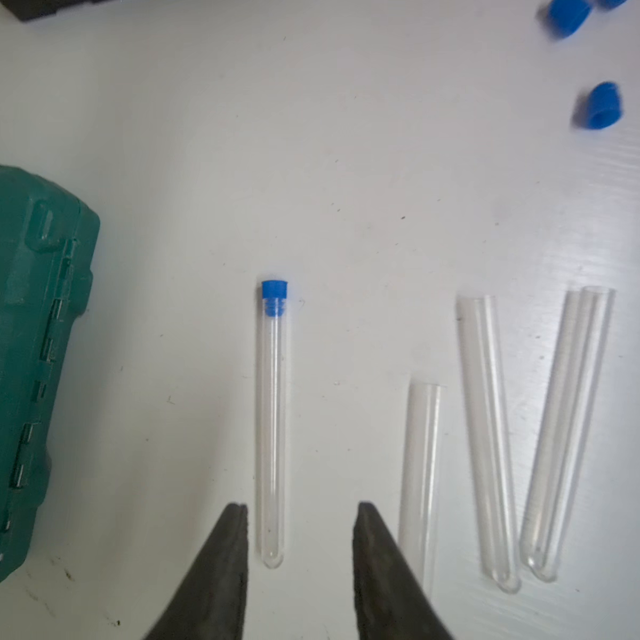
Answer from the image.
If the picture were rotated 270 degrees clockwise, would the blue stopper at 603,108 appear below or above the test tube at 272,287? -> Above
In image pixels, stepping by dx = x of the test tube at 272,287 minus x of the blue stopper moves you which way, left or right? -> Left
